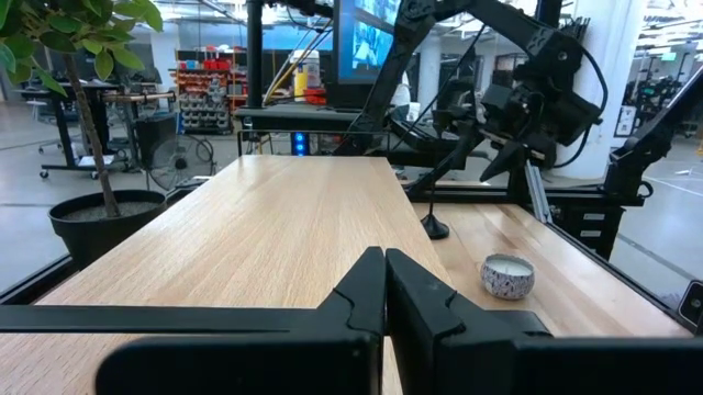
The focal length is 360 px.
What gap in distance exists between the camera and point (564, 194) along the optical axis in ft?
2.54

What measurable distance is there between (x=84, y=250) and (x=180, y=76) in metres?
3.74

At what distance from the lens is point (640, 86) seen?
146.32 inches

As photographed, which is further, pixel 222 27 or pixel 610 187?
pixel 222 27

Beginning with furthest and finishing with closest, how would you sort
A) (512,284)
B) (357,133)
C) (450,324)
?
(357,133)
(512,284)
(450,324)

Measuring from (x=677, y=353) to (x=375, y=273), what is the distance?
0.06 m

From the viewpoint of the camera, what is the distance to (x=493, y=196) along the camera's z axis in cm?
80.1

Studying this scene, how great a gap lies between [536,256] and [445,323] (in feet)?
1.97

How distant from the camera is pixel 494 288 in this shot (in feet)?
1.58

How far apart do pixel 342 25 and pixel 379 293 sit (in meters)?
0.80

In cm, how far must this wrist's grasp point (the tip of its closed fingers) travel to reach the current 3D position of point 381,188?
46.5

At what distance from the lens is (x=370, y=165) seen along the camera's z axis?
2.180ft

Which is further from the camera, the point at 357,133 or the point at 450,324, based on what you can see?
the point at 357,133

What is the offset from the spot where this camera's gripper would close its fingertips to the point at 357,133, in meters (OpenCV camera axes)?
(-0.004, -0.159, 0.633)

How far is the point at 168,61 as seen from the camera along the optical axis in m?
4.04

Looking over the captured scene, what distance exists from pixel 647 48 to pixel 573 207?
4145 mm

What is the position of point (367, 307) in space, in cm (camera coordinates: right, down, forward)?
(0.2, 2.1, 6.8)

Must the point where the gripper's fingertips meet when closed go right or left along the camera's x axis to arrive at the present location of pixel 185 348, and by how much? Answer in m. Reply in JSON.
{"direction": "left", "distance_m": 0.027}

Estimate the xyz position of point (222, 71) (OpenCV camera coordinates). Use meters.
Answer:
(-1.409, -1.372, 3.772)

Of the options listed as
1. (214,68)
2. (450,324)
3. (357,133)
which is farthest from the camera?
(214,68)

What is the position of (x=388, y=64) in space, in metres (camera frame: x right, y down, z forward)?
(0.063, -0.256, 0.666)

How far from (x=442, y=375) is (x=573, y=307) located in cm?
50.9

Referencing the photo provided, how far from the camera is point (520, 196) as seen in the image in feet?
2.64

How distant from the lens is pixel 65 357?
25.8cm

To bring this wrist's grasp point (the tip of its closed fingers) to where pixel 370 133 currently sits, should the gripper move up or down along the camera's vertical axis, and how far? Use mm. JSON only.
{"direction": "up", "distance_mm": 159}

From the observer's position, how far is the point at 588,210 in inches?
30.74
